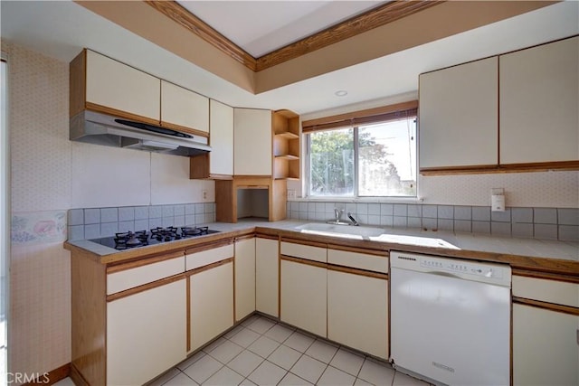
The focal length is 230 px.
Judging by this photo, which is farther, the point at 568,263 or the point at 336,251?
the point at 336,251

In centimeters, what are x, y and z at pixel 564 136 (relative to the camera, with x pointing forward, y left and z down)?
(137, -163, -34)

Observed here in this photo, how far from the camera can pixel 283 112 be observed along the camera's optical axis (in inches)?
106

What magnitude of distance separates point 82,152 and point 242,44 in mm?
1450

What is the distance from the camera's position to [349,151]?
102 inches

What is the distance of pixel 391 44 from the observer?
1.49 meters

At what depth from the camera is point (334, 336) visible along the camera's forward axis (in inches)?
73.4

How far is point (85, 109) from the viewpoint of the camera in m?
1.45

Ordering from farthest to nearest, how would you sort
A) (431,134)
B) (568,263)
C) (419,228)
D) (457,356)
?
(419,228)
(431,134)
(457,356)
(568,263)

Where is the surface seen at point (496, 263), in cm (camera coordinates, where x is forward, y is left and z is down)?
(131, -117, 40)

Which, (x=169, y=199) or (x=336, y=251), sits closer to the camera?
(x=336, y=251)

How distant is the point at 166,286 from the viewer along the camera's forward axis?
1.56m

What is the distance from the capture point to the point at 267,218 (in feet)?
9.65

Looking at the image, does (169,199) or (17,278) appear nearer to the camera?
(17,278)

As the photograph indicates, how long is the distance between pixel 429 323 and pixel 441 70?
1.76 m

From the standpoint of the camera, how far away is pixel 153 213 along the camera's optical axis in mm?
2125

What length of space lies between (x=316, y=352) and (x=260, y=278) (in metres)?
0.78

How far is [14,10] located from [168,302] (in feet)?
5.86

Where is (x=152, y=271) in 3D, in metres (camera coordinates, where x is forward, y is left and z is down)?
(1.49, 0.88, 0.50)

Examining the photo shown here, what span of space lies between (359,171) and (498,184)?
114 cm

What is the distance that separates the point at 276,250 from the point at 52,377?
1711 millimetres

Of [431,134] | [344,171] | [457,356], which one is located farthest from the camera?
[344,171]

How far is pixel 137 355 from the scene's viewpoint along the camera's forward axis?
1.42m
